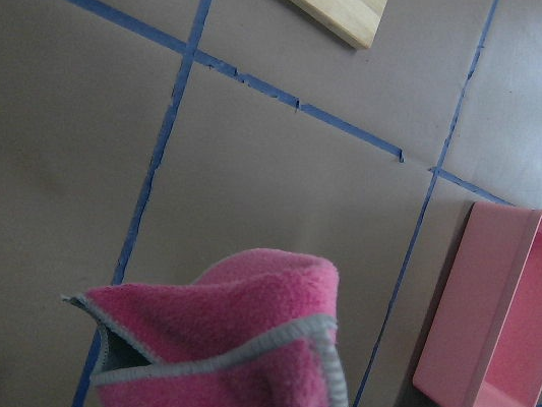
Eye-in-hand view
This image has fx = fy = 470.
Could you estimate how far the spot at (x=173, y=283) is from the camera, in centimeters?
Approx. 43.4 cm.
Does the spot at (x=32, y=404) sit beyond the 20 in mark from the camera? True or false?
False.
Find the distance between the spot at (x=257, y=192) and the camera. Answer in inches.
Approx. 18.5 in.
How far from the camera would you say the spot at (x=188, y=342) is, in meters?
Approx. 0.164 m.
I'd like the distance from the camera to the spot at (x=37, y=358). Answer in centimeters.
Approx. 37.4 cm.
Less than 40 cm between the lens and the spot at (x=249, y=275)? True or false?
True.
